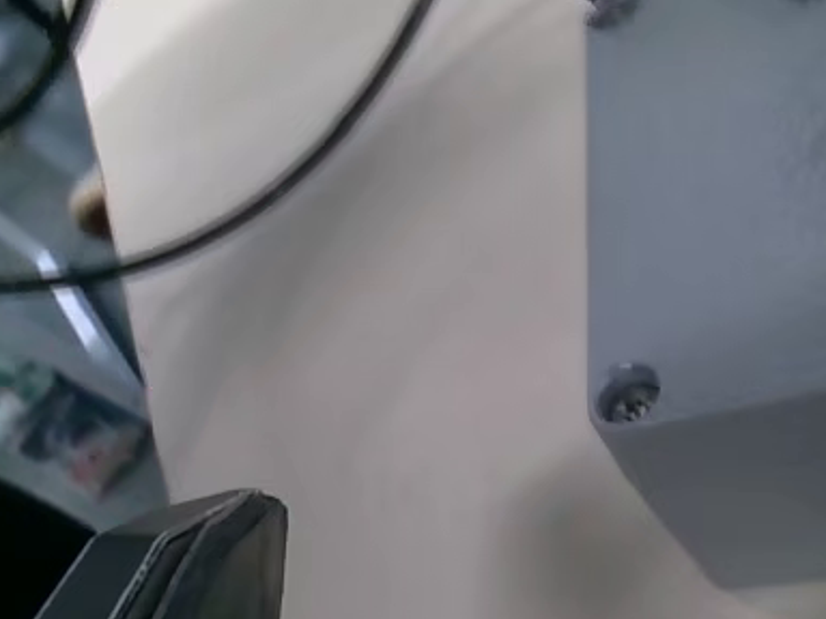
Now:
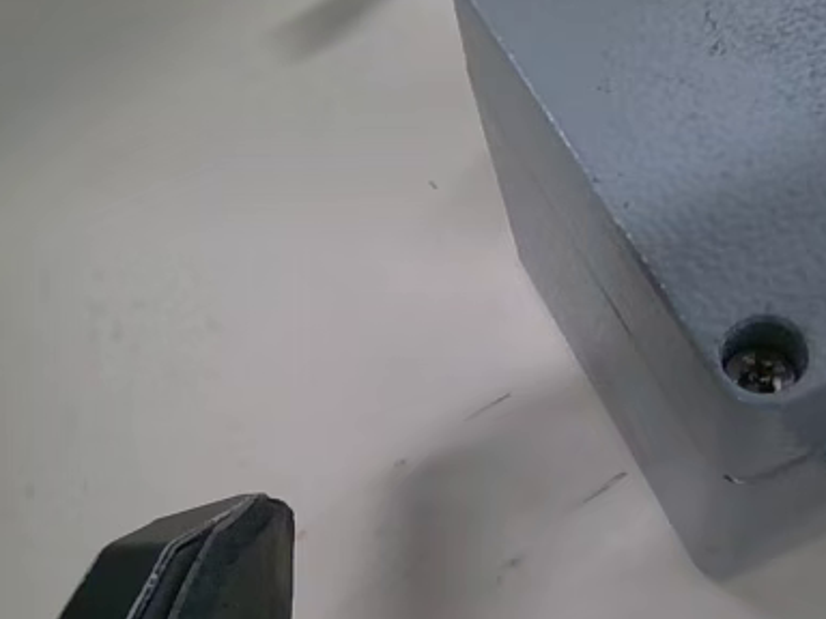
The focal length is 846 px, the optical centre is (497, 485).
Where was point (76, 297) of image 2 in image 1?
[369, 476]
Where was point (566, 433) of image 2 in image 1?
out of view
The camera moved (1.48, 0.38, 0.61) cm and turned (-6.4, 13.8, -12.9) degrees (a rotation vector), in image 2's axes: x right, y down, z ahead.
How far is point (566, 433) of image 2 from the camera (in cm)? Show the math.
Match in image 1: out of view, so can't triangulate
Depth by eye ≈ 12.7 cm
